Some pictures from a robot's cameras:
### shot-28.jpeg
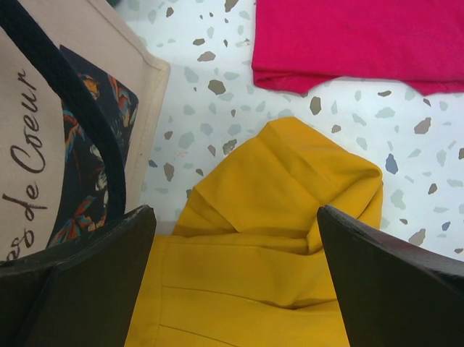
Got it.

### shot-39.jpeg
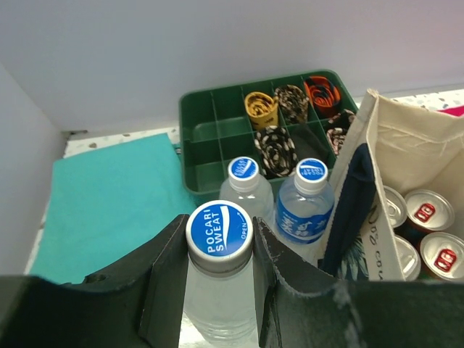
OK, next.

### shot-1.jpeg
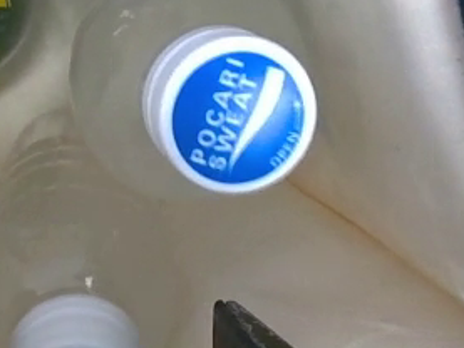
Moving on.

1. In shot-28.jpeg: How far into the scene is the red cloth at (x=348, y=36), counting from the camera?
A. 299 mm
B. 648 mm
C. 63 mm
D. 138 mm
A.
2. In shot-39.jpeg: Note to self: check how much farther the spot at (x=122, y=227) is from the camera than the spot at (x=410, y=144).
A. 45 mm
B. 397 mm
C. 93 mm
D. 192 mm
D.
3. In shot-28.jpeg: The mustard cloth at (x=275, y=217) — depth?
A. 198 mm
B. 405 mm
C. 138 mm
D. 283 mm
D.
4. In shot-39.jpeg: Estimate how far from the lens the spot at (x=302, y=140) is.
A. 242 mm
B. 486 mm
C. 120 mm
B.
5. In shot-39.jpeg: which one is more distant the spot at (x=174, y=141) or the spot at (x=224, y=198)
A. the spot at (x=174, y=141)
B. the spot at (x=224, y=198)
A.
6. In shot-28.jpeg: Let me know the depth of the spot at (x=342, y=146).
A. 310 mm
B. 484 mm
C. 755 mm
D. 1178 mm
A.
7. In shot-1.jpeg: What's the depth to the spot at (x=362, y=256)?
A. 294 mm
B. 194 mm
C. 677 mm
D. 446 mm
B.
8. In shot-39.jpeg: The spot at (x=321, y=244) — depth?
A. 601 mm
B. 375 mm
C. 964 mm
B.
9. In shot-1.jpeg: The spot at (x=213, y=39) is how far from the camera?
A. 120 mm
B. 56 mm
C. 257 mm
A.
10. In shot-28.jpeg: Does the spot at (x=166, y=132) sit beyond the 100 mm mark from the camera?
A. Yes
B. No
A.
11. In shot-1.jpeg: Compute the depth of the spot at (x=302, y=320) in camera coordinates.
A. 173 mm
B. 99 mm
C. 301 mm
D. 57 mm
A.
